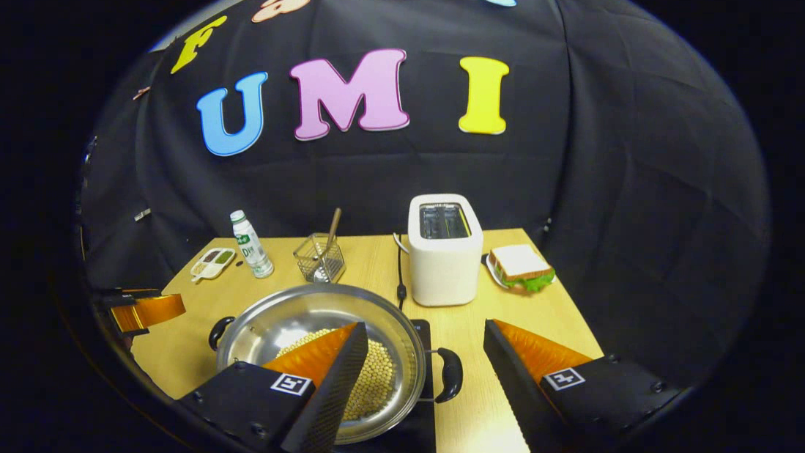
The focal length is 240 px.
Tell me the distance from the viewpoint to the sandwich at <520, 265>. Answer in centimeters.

Looking through the camera, the sandwich at <520, 265> is about 43.5 cm away.

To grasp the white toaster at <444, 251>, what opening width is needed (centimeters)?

The white toaster at <444, 251> is approximately 11.5 cm in width.

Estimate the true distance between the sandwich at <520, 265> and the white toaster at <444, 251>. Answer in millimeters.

The segment joining the sandwich at <520, 265> and the white toaster at <444, 251> has a length of 190 mm.

